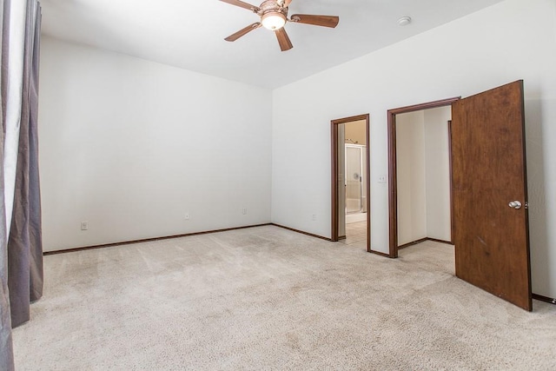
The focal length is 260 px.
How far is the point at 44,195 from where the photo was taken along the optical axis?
11.3 feet

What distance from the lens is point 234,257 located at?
3.46 m

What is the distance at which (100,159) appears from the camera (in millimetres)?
3830

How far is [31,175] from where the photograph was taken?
2184 mm

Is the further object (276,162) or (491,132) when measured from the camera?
(276,162)

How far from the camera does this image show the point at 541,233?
2.36 meters

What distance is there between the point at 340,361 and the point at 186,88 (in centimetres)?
457

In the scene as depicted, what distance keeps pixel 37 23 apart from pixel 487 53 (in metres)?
4.41

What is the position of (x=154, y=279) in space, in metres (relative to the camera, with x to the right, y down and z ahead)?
(-1.30, 0.98, 2.73)

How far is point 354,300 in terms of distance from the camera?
89.7 inches

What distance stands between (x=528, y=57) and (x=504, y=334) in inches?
95.4

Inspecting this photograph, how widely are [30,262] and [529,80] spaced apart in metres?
4.69

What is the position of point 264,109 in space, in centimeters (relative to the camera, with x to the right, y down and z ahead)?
(-29, -165, 562)

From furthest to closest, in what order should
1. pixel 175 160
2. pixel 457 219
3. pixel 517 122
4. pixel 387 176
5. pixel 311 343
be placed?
pixel 175 160 > pixel 387 176 > pixel 457 219 > pixel 517 122 > pixel 311 343

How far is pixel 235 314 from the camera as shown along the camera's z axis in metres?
2.05

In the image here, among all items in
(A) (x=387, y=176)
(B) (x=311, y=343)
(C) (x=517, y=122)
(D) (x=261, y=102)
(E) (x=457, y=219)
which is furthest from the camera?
(D) (x=261, y=102)

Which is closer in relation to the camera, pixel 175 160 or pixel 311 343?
pixel 311 343

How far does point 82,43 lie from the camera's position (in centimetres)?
364

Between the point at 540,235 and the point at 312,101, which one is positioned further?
the point at 312,101

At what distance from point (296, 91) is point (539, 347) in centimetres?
465

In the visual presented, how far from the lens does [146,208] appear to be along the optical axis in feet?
13.9

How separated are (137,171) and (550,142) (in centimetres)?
500

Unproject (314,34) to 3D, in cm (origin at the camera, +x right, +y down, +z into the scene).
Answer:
(46, -191, 329)
